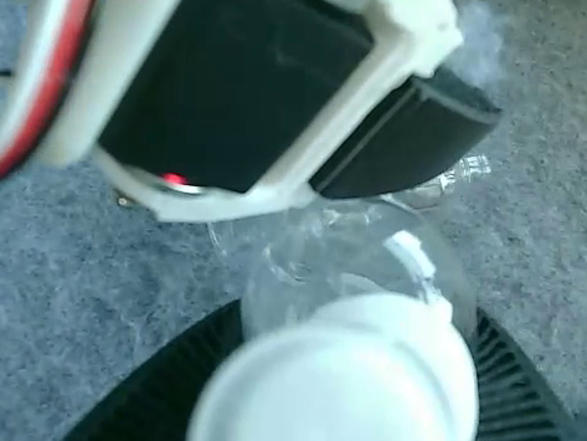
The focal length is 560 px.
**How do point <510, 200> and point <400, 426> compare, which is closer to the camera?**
point <400, 426>

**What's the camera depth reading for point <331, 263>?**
11.2 centimeters

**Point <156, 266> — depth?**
20.0 centimeters

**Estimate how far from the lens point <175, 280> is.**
19.9 centimeters

